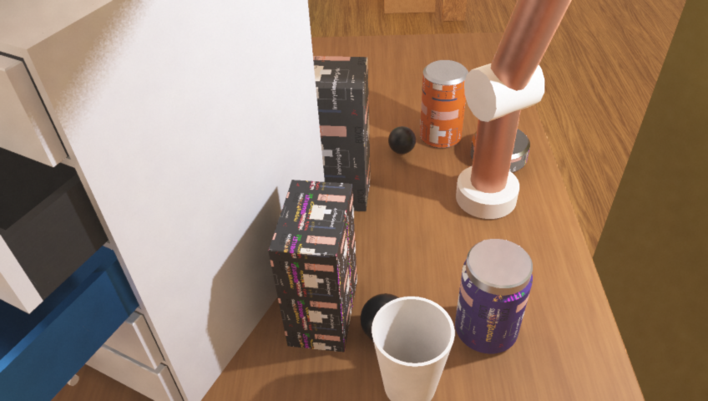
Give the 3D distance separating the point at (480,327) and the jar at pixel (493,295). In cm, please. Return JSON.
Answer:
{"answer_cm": 5.3}
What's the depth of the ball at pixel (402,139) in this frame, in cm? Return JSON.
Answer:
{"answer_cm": 89.0}
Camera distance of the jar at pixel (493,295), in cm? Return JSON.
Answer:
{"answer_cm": 59.0}
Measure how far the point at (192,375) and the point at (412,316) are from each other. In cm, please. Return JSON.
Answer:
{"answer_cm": 23.1}
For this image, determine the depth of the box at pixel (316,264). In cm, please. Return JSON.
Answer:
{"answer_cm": 56.7}
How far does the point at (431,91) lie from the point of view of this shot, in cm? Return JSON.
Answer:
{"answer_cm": 86.1}
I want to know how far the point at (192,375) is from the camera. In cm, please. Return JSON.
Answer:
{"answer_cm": 60.0}
